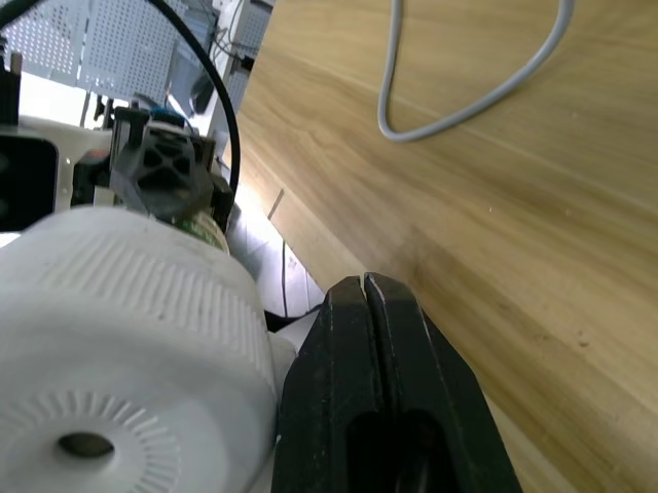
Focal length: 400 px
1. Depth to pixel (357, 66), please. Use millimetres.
393 millimeters
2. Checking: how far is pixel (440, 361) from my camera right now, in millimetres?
64 millimeters
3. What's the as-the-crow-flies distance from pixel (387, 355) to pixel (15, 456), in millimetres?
60 millimeters
